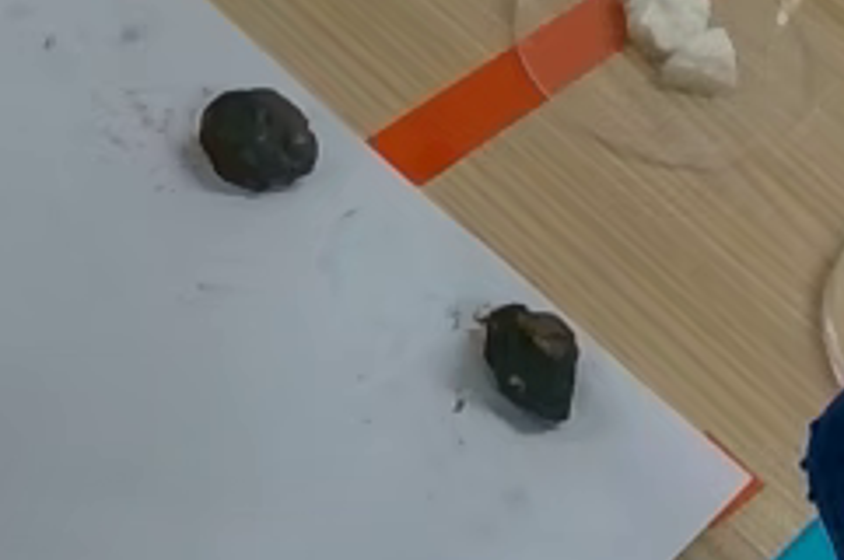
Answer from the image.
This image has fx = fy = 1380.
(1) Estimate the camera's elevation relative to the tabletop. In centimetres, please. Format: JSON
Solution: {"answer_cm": 28.4}
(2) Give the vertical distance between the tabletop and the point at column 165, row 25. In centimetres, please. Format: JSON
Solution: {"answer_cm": 0.0}
